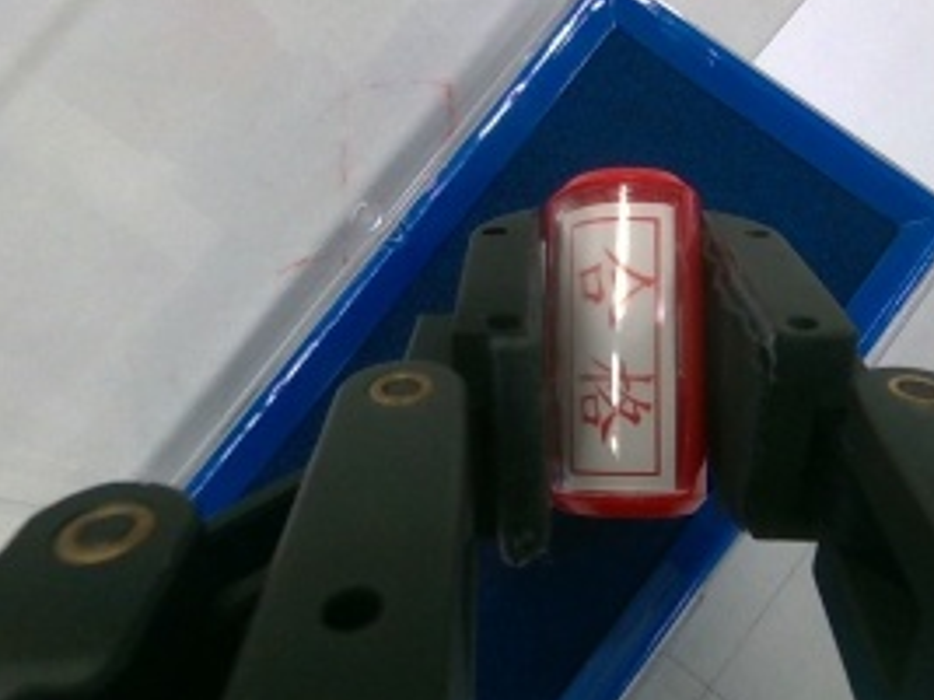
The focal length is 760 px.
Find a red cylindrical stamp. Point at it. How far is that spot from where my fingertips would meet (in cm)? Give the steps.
Where the fingertips would meet: at (600, 317), depth ≈ 10.8 cm
Red cylindrical stamp: at (620, 225), depth ≈ 10.3 cm
Forward = object depth - fingertip depth = 10.3 - 10.8 = -0.5 cm
Right of the fingertips ≈ 0.3 cm
Down from the fingertips ≈ -1.2 cm
Distance = √(forward² + right² + down²) = √((-0.5)² + 0.3² + (-1.2)²) = 1.3 cm
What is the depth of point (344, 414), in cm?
7.5
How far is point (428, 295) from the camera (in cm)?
14.0
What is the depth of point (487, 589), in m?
0.13
